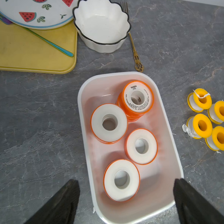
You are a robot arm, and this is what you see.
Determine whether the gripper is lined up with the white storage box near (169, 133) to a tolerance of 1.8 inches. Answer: No.
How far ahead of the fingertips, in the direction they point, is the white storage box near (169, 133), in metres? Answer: 0.139 metres.
